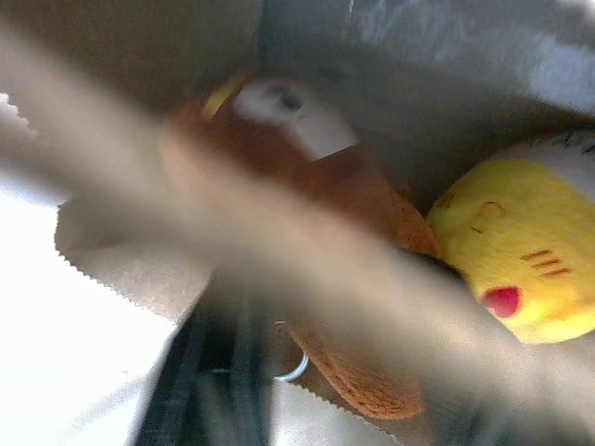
I want to know how far the surface at (214, 355) is from the camera.
[A] 61 millimeters
[B] 35 millimeters
[C] 20 millimeters
Answer:
[A]
Distance, the surface at (214, 355) to the surface at (226, 333)?
Answer:
5 millimeters
what is distance of the surface at (226, 333) to the camera
[A] 109 millimeters
[B] 65 millimeters
Answer:
[B]
How far away does the surface at (187, 384) sit from the point where this was shot?
[A] 58 millimeters
[B] 32 millimeters
Answer:
[A]
